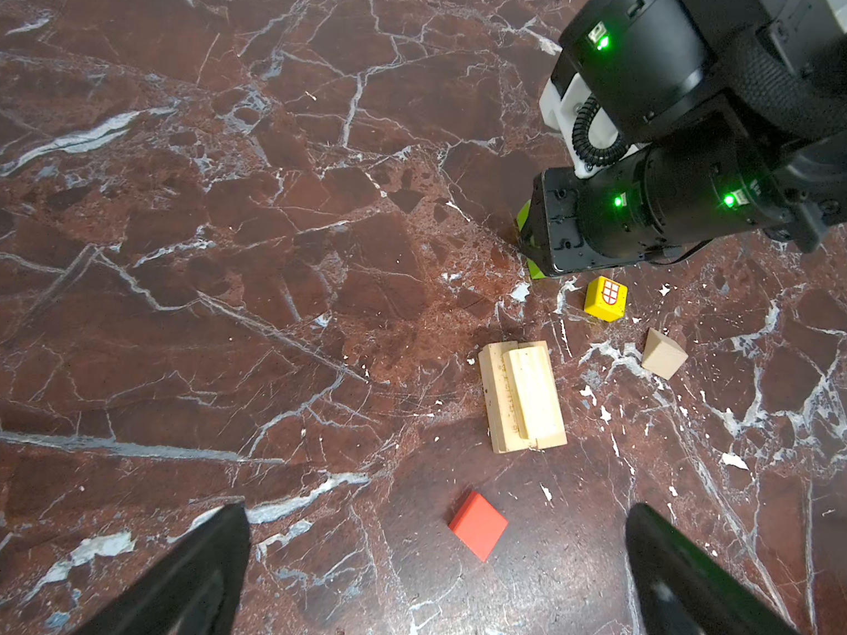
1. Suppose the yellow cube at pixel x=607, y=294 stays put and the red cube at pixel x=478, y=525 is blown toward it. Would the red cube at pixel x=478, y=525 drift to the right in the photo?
yes
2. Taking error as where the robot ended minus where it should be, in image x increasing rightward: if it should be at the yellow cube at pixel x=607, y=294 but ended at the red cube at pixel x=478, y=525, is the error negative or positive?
negative
